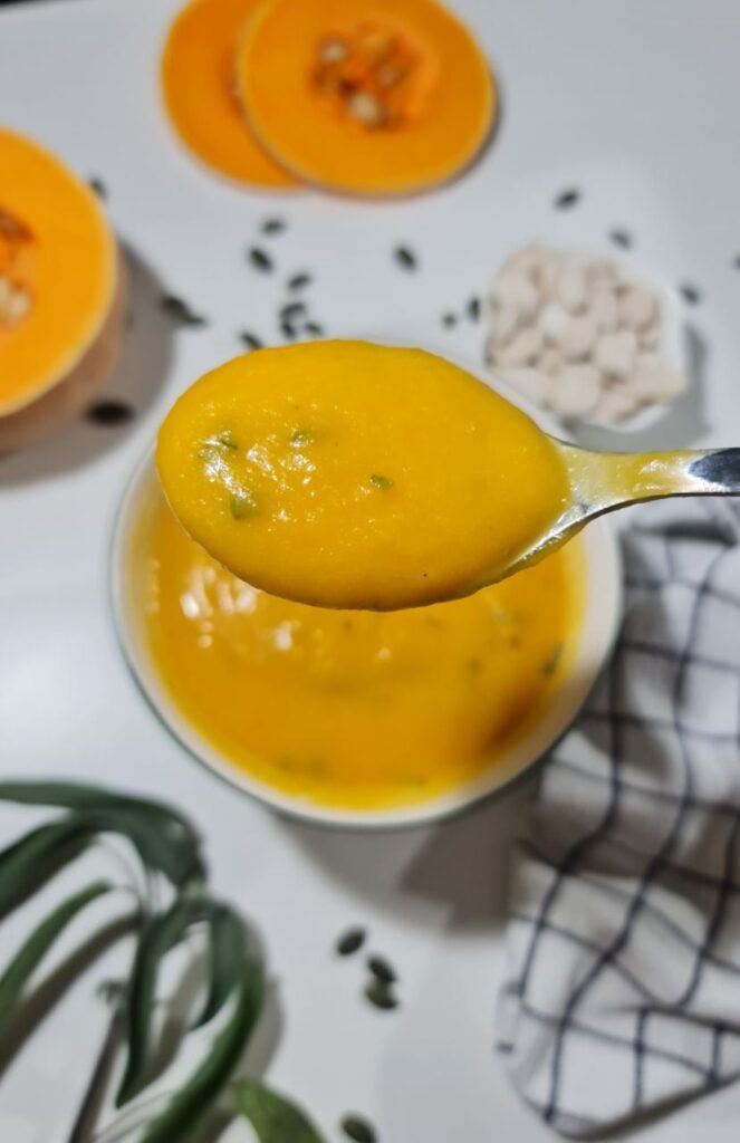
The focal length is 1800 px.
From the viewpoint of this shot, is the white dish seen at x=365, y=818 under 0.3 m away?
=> no
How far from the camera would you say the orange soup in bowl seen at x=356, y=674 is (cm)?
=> 50.1 cm
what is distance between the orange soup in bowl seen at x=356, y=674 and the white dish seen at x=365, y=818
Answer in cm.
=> 4.0 cm
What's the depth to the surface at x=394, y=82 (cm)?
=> 58.6 cm
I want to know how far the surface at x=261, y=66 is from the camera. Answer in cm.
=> 57.0 cm
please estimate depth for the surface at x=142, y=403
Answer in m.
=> 0.570 m
